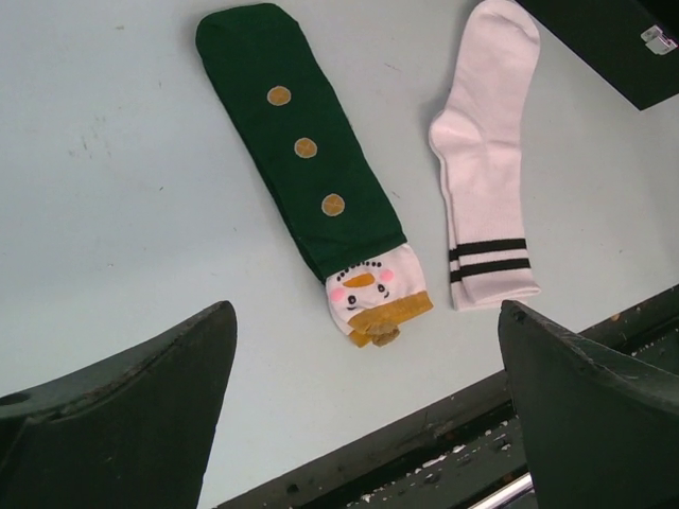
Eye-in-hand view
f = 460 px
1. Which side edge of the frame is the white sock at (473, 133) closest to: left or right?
right
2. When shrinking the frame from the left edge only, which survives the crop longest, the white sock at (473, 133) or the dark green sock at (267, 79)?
the white sock
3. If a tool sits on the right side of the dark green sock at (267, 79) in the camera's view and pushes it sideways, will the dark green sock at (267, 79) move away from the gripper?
yes
